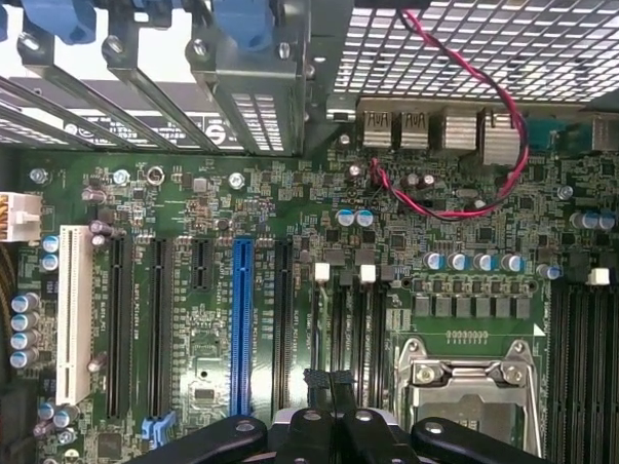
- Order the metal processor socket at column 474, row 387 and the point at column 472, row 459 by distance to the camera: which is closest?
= point at column 472, row 459
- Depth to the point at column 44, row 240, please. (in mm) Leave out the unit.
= 199
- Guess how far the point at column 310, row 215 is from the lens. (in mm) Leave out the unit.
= 210
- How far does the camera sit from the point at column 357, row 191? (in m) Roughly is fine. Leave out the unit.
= 0.21
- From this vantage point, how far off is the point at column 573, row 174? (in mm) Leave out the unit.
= 214
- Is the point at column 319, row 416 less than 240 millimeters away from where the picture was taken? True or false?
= true
